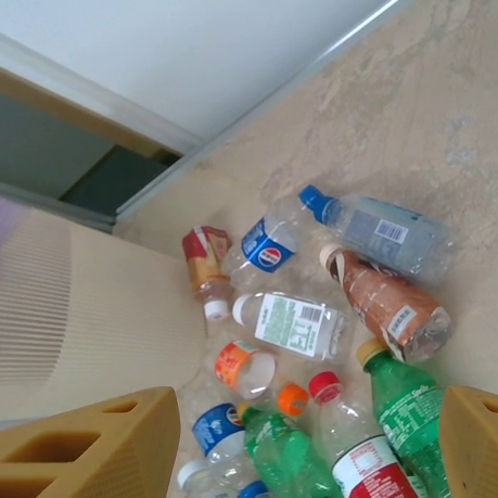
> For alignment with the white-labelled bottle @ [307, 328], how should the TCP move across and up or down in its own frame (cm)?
It's 0.3 centimetres left and 20.0 centimetres down in the gripper's frame.
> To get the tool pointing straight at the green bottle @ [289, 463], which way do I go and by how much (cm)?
It needs 2.0 centimetres left and 29.5 centimetres down.
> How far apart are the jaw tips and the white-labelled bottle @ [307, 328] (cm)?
Distance is 35.6 centimetres.
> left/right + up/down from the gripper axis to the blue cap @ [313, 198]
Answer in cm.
Aligning the claw with the blue cap @ [313, 198] in the tool frame takes 0.2 centimetres right and 9.3 centimetres down.
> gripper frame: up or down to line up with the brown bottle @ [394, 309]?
For pointing at the brown bottle @ [394, 309], the required vertical shift in the end effector's frame is down.
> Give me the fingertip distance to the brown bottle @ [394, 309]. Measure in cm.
28.0 centimetres.
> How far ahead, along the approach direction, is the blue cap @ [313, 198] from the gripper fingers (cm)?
I'd say 40.0 centimetres.
